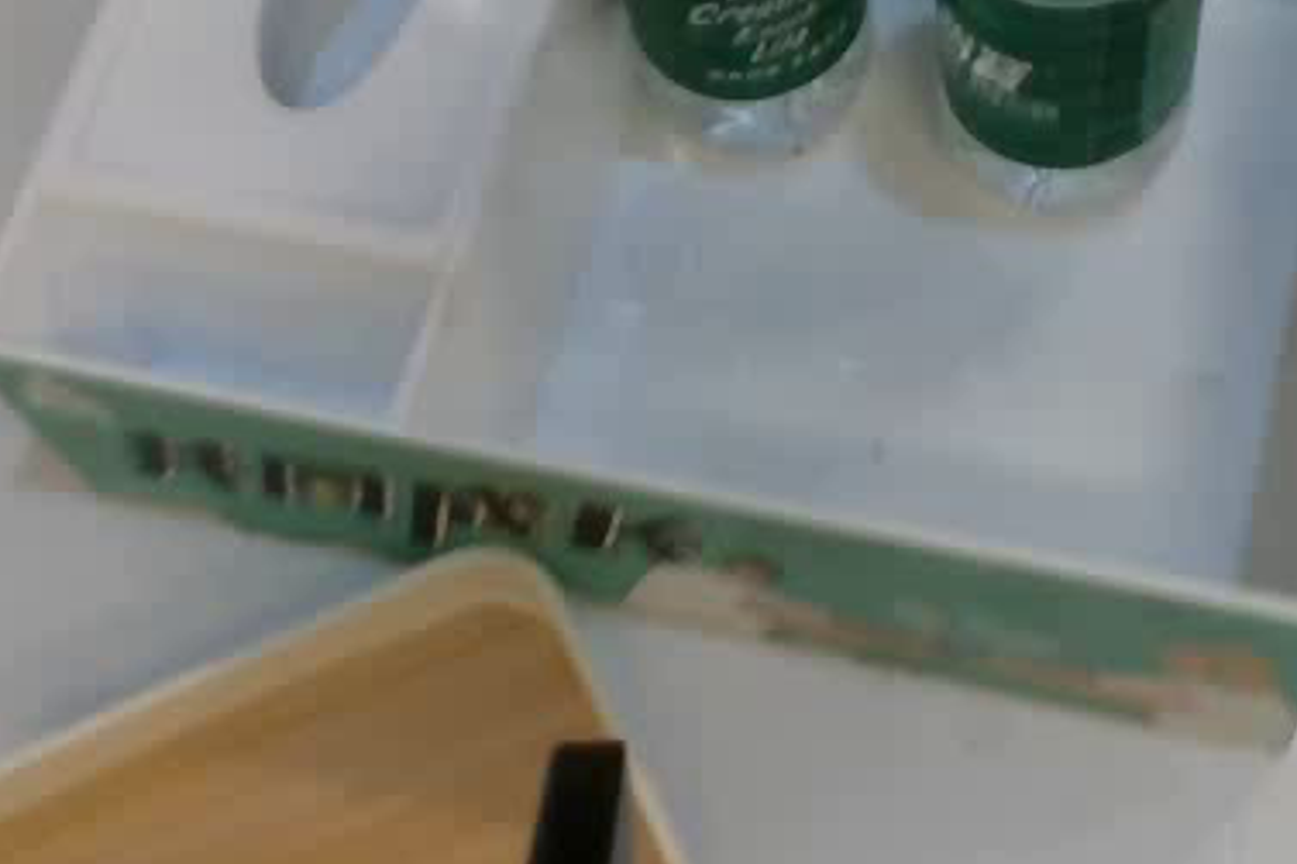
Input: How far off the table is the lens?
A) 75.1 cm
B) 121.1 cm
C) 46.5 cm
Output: C)
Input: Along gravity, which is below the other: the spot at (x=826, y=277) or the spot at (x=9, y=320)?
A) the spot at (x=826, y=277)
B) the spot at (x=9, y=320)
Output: A)
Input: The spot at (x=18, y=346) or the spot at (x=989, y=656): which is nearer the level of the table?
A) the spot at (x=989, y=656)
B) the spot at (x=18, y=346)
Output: A)
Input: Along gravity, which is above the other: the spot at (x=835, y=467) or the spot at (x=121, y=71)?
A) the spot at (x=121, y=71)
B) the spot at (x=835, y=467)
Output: A)
